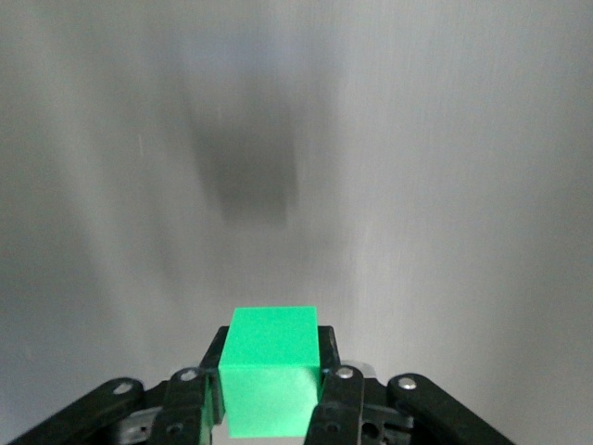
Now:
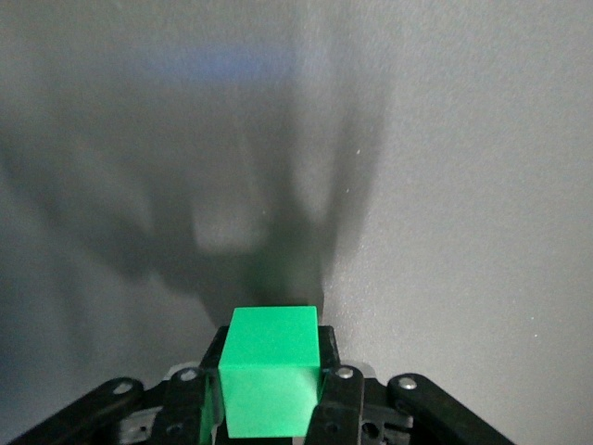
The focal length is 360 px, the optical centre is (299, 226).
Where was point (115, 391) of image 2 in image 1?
on the gripper
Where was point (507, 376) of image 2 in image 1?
out of view
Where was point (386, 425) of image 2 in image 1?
on the gripper
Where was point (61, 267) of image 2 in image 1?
out of view
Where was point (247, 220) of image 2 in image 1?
out of view
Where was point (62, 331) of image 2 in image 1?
out of view
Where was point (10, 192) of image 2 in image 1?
out of view
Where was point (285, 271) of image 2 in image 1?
out of view
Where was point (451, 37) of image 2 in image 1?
hidden
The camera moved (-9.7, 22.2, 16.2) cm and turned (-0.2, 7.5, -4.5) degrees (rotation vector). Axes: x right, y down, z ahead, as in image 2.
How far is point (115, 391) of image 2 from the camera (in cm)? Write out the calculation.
Match in image 1: it moves with the camera, so can't triangulate
Estimated depth ≈ 10.6 cm
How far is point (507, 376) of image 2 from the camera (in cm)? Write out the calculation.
Match in image 1: out of view, so can't triangulate
Estimated depth ≈ 19.2 cm
